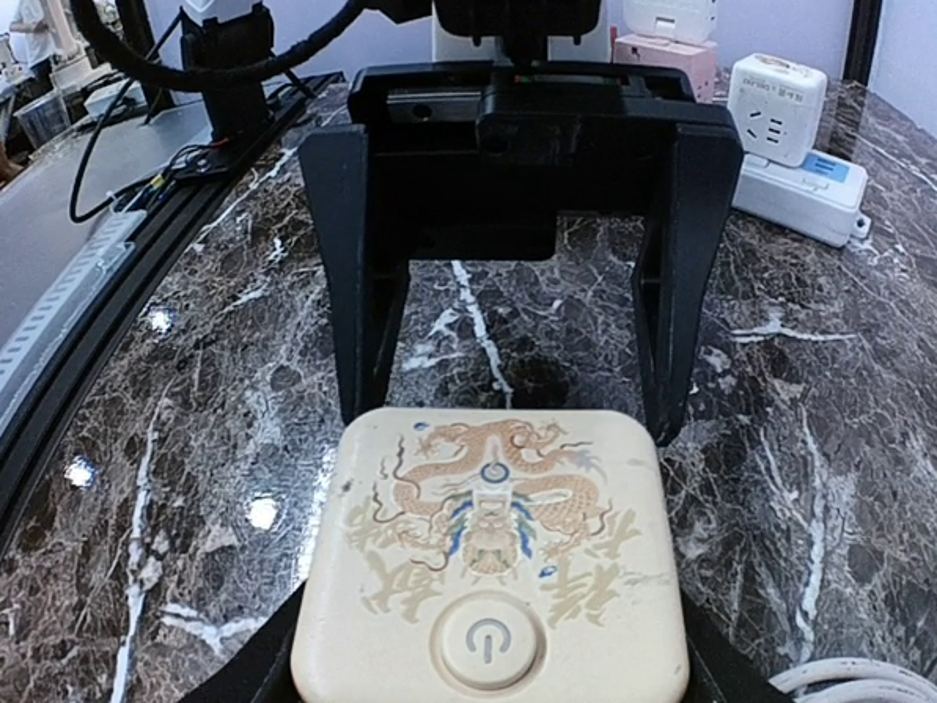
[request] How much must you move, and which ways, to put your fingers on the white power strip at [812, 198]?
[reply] right: 0.193m; up: 0.041m; forward: 0.223m
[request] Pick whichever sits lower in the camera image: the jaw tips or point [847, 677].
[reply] point [847, 677]
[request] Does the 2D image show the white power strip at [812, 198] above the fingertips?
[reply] yes
